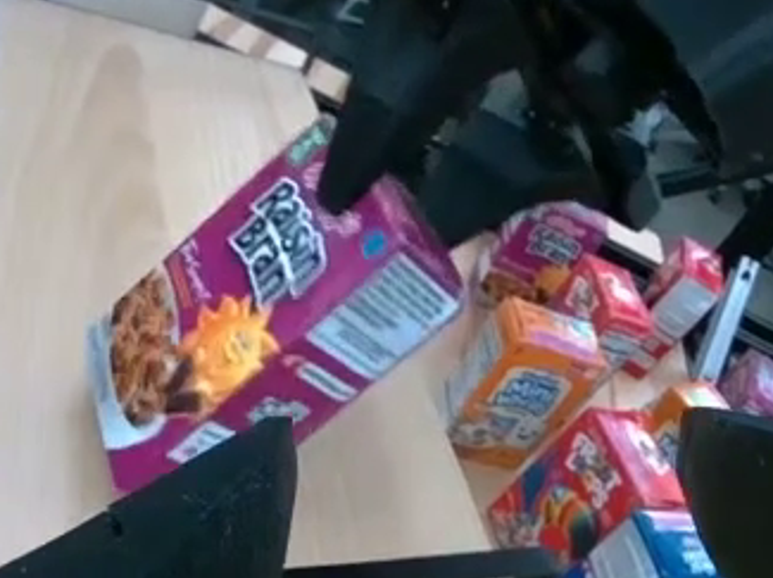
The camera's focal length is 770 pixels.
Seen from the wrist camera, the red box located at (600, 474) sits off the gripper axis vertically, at 0.194 m down.
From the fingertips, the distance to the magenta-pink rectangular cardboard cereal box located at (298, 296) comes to 0.129 m.
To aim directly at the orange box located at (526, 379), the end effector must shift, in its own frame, down.
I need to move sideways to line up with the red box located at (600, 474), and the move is 0.101 m to the right.
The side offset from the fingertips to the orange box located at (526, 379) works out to 0.063 m to the right.
